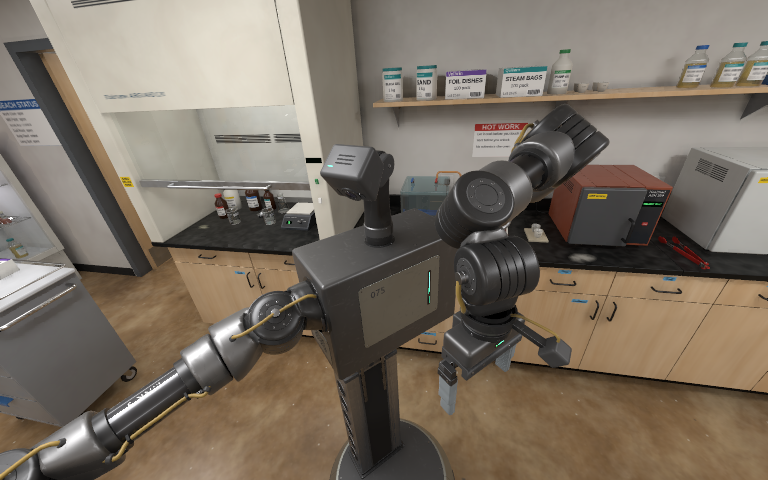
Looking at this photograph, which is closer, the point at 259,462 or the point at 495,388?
the point at 259,462

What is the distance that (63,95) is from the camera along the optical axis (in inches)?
96.73

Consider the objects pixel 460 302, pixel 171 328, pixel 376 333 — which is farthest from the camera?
pixel 171 328

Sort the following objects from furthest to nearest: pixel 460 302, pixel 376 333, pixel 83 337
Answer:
pixel 83 337 > pixel 376 333 > pixel 460 302

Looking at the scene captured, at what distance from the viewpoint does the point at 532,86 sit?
4.903ft

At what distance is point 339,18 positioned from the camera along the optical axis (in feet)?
4.95

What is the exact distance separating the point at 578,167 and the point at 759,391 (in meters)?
2.31

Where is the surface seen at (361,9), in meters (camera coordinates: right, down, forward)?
(-0.124, -1.272, 1.665)

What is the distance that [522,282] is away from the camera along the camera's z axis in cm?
32.7

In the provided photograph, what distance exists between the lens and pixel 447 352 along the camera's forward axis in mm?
397

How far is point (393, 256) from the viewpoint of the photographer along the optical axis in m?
0.62

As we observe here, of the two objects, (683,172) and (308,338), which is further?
(308,338)

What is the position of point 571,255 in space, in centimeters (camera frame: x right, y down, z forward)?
(95.0, 7.9, 152.8)

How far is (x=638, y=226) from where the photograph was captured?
1.50 m

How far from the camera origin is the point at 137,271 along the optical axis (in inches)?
125.12

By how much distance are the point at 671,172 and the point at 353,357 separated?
7.066ft

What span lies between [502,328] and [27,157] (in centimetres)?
416.8

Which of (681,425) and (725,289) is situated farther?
(681,425)

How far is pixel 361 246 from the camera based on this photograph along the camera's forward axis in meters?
0.66

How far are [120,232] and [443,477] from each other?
11.457 feet

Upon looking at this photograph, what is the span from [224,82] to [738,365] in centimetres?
290.0

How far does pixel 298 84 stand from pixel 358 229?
2.837 ft

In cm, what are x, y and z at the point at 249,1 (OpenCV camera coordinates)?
(-51.0, -90.4, 114.4)
